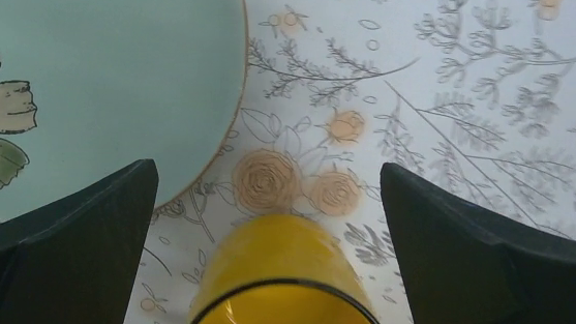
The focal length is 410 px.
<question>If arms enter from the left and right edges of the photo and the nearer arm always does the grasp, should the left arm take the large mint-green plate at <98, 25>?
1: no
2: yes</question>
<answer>2: yes</answer>
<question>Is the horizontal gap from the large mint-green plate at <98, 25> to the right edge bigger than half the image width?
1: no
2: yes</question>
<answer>2: yes</answer>
